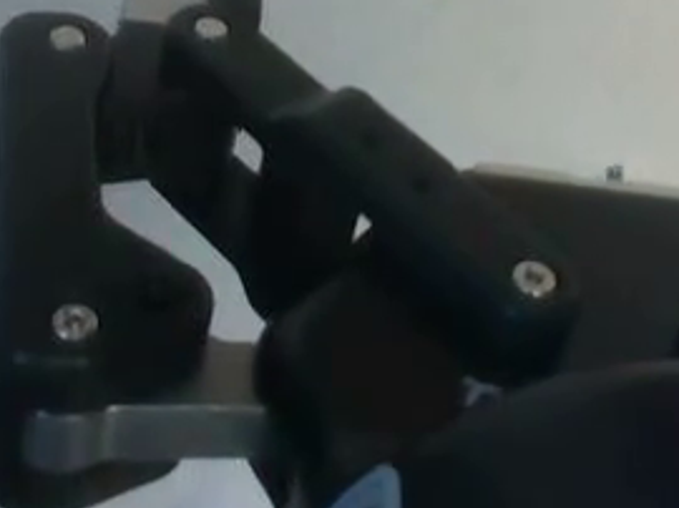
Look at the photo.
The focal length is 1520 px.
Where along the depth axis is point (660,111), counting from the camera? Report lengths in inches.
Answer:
18.0
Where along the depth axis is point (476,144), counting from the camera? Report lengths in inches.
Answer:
18.3
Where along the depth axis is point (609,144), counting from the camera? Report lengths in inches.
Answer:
18.3
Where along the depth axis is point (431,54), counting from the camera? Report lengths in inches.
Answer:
17.4
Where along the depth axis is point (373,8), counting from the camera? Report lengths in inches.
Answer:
17.0
